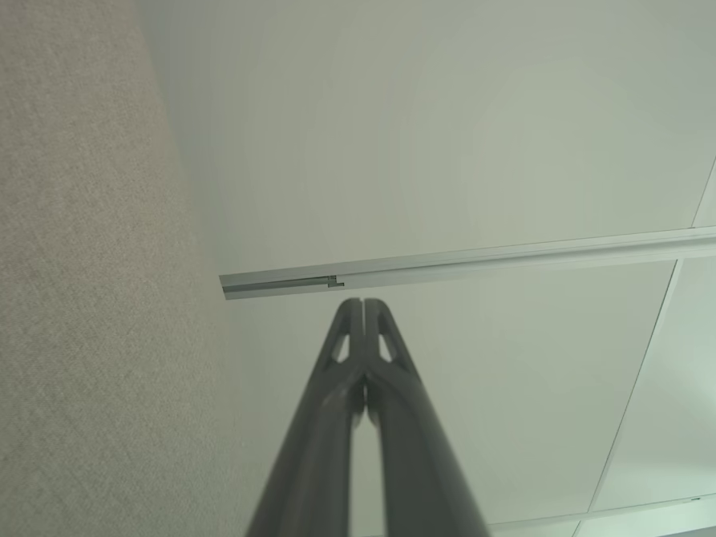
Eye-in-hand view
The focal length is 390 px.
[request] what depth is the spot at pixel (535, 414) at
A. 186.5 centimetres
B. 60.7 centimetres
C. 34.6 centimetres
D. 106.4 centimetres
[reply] D. 106.4 centimetres
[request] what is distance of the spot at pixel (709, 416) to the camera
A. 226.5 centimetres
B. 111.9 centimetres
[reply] B. 111.9 centimetres
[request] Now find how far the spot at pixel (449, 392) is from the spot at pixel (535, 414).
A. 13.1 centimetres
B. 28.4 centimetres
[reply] B. 28.4 centimetres
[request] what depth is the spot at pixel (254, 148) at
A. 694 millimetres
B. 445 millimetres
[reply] A. 694 millimetres
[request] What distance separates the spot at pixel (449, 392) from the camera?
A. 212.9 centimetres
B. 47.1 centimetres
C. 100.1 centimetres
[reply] C. 100.1 centimetres
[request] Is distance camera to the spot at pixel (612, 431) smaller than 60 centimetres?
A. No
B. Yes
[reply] A. No
